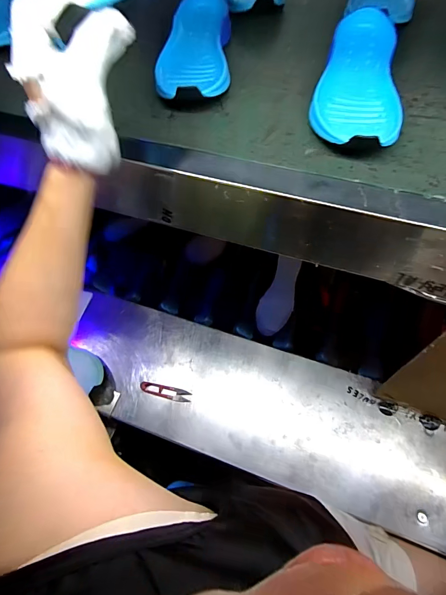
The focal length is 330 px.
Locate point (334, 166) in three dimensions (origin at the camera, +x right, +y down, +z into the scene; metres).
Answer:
(0.116, -0.137, 0.347)

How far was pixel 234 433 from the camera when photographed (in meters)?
0.580

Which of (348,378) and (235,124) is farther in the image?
(348,378)

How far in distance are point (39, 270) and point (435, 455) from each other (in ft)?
2.075

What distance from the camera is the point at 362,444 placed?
55.2cm

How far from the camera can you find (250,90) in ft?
1.405

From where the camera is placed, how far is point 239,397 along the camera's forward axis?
2.018ft

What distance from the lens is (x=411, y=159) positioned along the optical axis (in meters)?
0.349

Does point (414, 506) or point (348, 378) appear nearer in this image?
point (414, 506)

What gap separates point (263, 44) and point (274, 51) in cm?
3.0

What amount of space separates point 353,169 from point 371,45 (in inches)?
7.85

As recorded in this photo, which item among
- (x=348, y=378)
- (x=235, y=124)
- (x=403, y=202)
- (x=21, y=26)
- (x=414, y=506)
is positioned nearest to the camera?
(x=21, y=26)

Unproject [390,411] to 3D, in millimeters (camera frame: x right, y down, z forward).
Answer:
(293, 199, 580)

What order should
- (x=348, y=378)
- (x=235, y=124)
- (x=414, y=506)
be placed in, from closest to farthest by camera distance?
1. (x=235, y=124)
2. (x=414, y=506)
3. (x=348, y=378)

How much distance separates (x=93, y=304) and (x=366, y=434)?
1.956 ft

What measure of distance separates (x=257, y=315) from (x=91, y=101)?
0.529 meters

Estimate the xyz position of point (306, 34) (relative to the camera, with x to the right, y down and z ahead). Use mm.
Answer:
(129, -407, 513)

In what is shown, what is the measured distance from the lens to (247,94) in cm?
42.2

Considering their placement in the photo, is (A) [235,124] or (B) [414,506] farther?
(B) [414,506]

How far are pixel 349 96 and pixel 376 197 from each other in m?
0.143

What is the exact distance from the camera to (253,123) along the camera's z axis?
38.9 centimetres

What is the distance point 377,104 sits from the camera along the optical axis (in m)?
0.363

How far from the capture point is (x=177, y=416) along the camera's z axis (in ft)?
1.986
